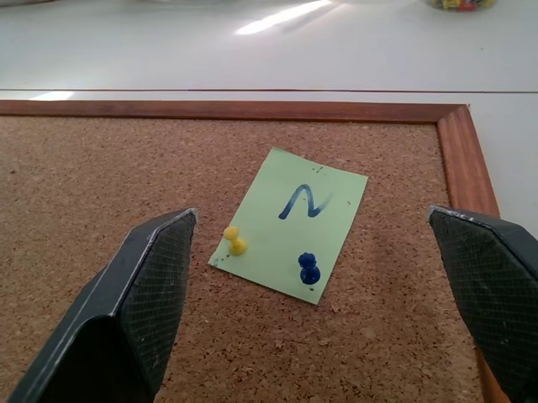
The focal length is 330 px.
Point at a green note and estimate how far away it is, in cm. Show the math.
Position in the image: (292, 222)
Opposite edges: (242, 201), (343, 243)
Apparent size = sqrt((343 - 242)^2 + (243 - 201)^2) = 109 px
Physical size: about 5.2 cm
Distance = focal length * physical size / apparent size = 330 * 5.2 / 109 = 15.7 cm
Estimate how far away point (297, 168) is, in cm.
17.5
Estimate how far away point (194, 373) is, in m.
0.114
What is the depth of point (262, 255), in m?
0.142
